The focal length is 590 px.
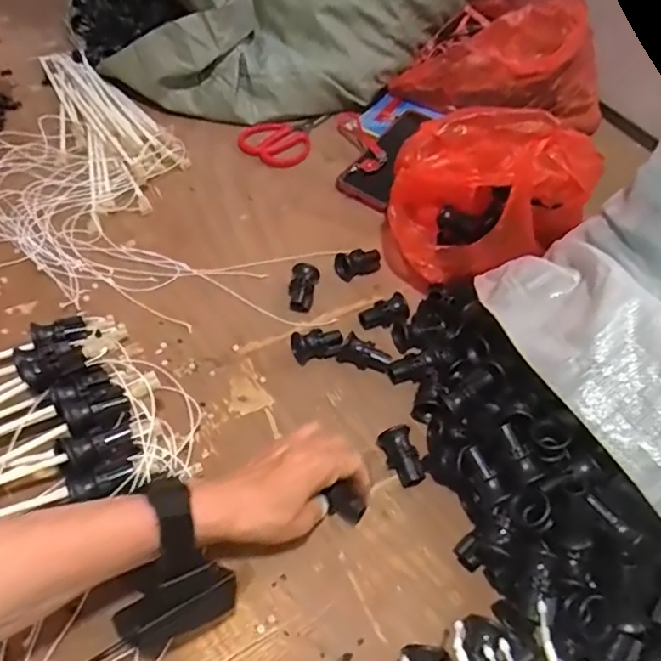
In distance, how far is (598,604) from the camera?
1.317 feet

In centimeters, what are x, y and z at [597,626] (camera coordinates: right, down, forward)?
(18.0, 19.9, 39.6)

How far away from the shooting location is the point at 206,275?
2.010 feet

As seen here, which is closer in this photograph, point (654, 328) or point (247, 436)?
point (654, 328)

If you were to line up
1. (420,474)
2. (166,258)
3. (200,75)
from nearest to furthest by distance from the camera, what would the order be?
1. (420,474)
2. (166,258)
3. (200,75)

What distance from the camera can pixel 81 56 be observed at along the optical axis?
0.838 m

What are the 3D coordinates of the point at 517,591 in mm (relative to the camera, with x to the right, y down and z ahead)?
(129, 180, 406)

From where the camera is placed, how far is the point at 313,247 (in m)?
0.665

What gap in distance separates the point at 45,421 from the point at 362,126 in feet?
1.774

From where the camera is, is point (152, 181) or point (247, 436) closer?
point (247, 436)

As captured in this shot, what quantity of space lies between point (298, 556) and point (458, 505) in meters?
0.137

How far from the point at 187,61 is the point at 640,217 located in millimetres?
567

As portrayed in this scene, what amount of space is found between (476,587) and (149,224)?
49.2 cm

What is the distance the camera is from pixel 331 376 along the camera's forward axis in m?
0.552

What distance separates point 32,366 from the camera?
462 millimetres

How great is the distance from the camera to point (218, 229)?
2.182ft

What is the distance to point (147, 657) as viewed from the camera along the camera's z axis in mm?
391

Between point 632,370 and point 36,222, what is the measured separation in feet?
1.950

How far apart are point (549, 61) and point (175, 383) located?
591 millimetres

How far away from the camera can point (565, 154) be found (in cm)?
52.2

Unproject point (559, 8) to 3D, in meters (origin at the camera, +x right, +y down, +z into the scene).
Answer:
(0.277, -0.390, 0.713)

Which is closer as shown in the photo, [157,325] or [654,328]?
[654,328]

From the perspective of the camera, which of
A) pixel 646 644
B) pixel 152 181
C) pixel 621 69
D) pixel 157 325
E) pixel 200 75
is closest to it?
pixel 646 644
